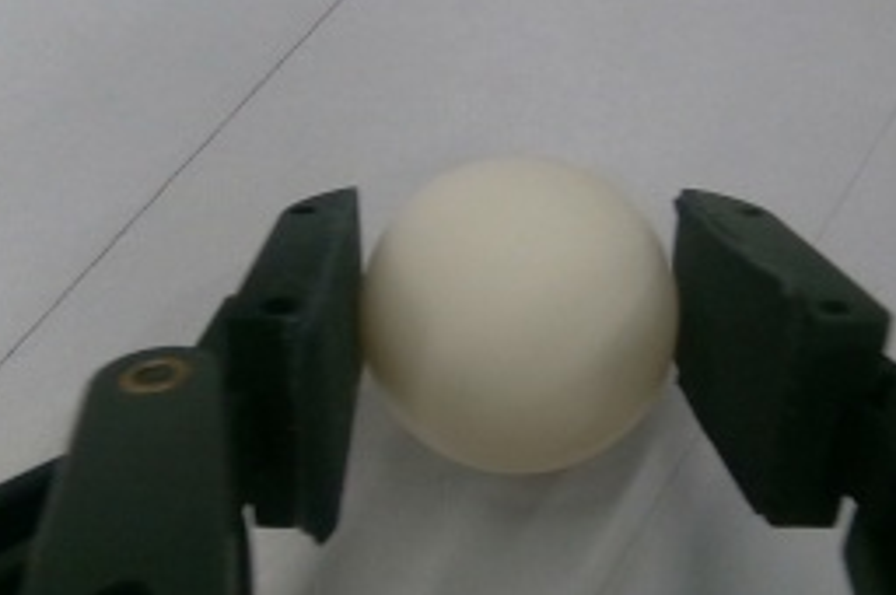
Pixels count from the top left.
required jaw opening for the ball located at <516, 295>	4.1cm
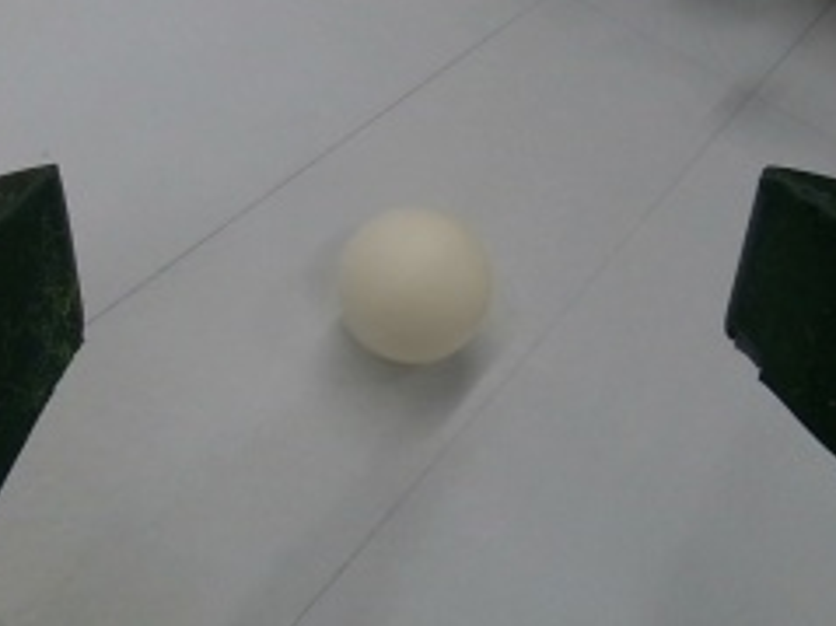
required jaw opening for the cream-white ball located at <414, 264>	3.8cm
